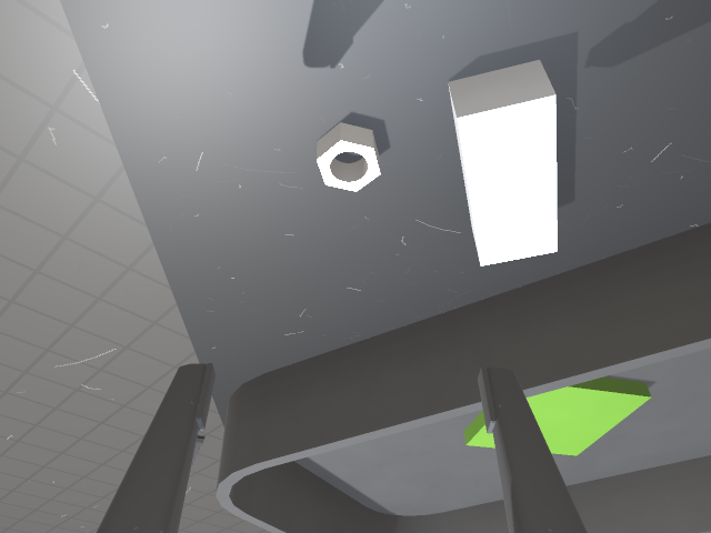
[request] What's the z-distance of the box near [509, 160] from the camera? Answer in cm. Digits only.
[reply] 17.8
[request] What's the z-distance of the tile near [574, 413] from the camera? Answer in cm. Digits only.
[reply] 32.3
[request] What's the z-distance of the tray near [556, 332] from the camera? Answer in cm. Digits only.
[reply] 23.6
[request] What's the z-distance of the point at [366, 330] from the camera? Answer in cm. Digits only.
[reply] 28.0
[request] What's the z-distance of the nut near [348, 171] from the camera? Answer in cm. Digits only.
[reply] 20.1
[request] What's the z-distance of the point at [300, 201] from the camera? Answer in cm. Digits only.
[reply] 21.7
